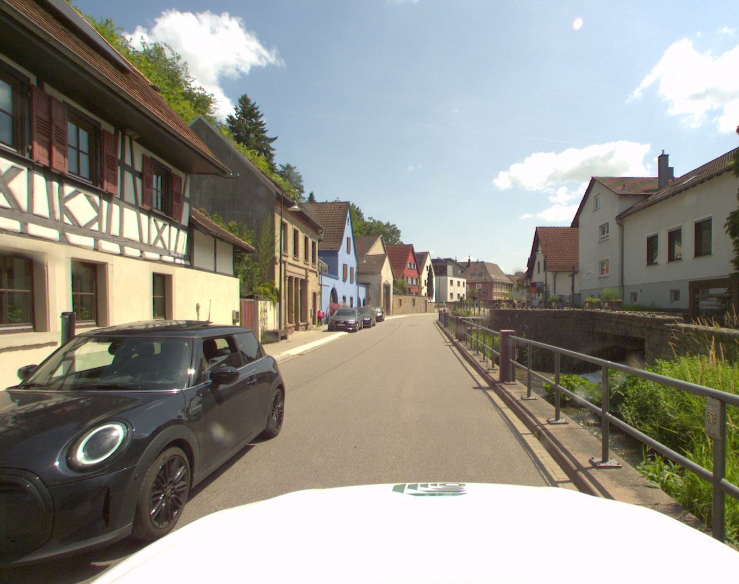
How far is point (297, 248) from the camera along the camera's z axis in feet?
90.2

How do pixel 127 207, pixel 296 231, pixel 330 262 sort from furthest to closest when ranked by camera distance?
pixel 330 262, pixel 296 231, pixel 127 207

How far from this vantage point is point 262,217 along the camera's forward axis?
23.2 metres

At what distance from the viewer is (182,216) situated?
12963 millimetres

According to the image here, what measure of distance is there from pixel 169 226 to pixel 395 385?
23.6 feet

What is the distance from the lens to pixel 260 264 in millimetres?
20992

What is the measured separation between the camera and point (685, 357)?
7.81 m

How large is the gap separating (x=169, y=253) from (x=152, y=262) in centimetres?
88

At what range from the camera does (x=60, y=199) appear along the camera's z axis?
843cm

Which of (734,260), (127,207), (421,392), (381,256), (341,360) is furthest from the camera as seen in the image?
(381,256)

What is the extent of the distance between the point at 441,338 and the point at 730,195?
14.9 metres

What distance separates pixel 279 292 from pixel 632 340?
15.9m

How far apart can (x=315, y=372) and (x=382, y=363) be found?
101 inches

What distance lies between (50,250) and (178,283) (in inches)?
182

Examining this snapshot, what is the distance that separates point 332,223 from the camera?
1756 inches

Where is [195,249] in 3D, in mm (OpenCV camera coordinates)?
(-4947, -1193, 13850)

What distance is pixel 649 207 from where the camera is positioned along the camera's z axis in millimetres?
25713

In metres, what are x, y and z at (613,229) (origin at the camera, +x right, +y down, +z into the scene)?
(17.41, -4.38, 30.31)

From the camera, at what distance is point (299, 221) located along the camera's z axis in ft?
90.7

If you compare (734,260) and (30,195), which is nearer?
(30,195)

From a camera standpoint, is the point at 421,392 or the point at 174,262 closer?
the point at 421,392

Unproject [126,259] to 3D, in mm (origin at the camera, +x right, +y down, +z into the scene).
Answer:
(-4918, -633, 9988)

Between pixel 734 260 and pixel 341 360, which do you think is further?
pixel 734 260
